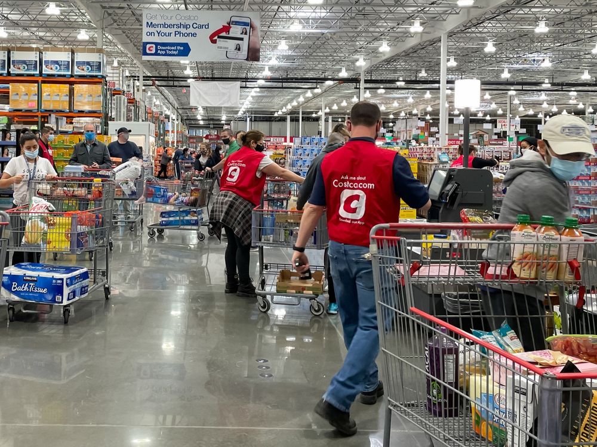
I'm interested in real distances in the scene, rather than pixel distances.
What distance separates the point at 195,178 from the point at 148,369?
642 centimetres

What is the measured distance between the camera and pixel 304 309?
6098 mm

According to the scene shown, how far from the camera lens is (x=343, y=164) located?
3.30 meters

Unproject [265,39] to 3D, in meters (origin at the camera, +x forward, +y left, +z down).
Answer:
(24.56, 1.27, -7.08)

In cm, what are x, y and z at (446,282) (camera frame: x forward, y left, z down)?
(257, -60, 24)

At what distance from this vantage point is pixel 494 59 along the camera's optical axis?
29203mm

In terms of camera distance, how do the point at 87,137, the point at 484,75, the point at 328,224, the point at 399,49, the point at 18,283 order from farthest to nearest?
the point at 484,75 > the point at 399,49 > the point at 87,137 > the point at 18,283 > the point at 328,224

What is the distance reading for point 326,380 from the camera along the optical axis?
4172 mm

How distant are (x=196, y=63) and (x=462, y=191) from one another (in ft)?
88.2

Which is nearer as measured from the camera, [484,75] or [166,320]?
[166,320]

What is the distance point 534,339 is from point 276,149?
74.6 ft

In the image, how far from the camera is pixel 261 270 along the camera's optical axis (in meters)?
6.07

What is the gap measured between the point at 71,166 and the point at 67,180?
3.09 metres

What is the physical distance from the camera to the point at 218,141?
45.2 meters

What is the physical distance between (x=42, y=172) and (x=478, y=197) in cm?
457

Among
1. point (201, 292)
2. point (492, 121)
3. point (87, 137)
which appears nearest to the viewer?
point (201, 292)

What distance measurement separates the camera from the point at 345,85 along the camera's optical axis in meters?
36.7

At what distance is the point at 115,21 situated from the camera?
838 inches

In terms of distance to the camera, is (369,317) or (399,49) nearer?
(369,317)

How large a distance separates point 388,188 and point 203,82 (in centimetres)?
1660

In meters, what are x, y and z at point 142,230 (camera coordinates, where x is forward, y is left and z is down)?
(11.55, 2.81, 0.12)

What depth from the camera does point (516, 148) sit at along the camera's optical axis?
19141 mm

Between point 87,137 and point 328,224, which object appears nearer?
point 328,224
